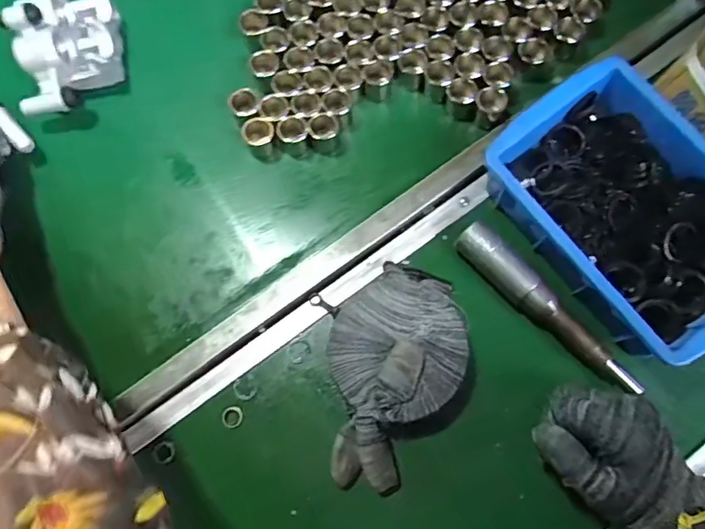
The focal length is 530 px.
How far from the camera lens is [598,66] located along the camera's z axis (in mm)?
401

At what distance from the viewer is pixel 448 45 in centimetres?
45.3

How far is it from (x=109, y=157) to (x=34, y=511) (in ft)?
1.00

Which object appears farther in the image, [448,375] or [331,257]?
[331,257]

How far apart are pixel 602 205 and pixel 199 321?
0.33m

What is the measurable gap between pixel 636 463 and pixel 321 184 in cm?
30.3

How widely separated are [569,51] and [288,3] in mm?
249

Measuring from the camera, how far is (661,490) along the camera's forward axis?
0.33 metres

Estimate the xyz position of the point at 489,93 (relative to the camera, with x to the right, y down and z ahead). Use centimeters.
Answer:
(11.1, -13.9, 42.6)

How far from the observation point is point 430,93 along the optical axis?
45.6 centimetres

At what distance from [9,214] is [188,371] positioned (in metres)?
0.20

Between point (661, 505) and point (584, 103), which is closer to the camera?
point (661, 505)

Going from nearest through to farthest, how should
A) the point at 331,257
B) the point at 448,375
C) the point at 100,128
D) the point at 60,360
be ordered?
the point at 60,360 → the point at 448,375 → the point at 331,257 → the point at 100,128

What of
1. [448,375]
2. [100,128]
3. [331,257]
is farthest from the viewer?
[100,128]

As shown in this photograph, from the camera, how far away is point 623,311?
1.164ft

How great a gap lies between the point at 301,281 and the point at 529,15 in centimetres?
30.0

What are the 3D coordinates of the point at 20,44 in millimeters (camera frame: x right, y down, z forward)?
(-262, -173, 425)

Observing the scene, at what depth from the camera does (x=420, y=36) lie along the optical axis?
1.485 feet

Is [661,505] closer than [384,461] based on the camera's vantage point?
Yes

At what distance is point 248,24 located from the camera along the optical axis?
0.46 meters

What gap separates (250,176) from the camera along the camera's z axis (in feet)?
1.48

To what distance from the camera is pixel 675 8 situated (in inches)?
17.89

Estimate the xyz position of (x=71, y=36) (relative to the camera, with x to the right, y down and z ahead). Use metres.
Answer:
(-0.236, -0.191, 0.452)
